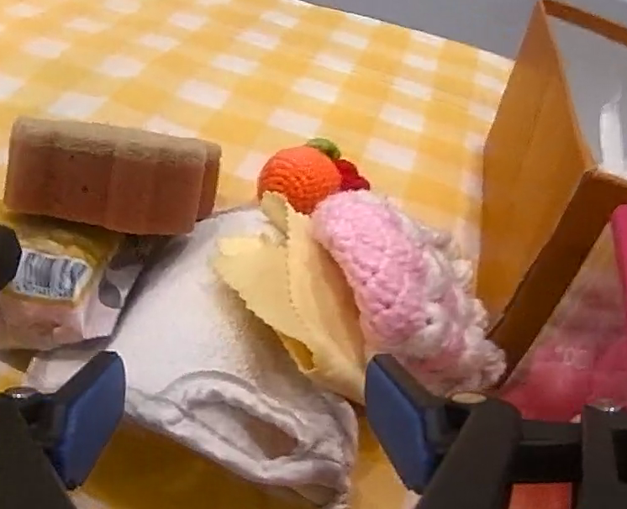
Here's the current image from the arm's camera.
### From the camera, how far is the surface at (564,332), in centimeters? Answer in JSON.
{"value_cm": 19.5}

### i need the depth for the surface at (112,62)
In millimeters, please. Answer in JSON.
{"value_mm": 404}

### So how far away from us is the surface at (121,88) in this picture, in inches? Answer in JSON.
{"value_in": 15.0}

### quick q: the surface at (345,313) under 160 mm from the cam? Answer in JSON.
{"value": false}

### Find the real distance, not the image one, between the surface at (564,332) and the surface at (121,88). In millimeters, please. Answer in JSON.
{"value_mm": 308}

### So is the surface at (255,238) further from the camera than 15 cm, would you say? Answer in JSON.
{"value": true}

